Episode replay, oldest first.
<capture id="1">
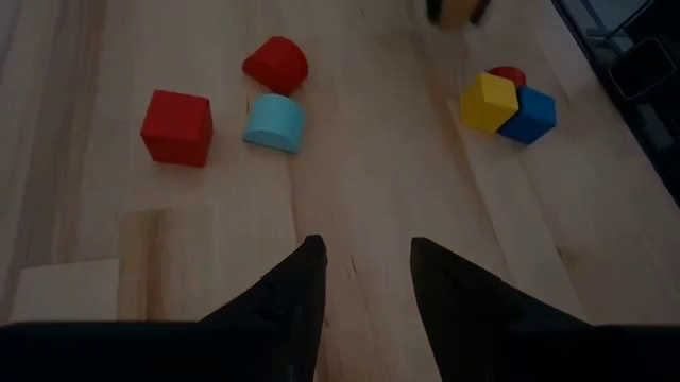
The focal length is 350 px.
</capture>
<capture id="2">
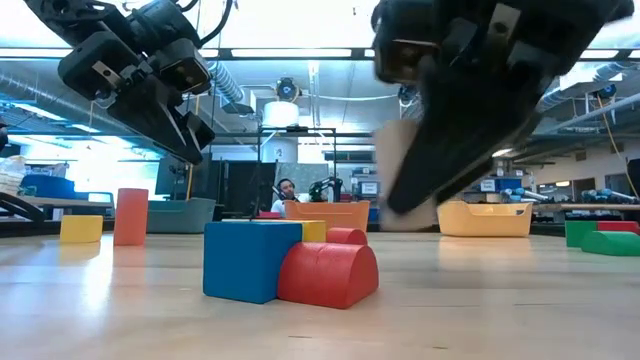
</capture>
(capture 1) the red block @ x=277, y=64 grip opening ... 0.038 m
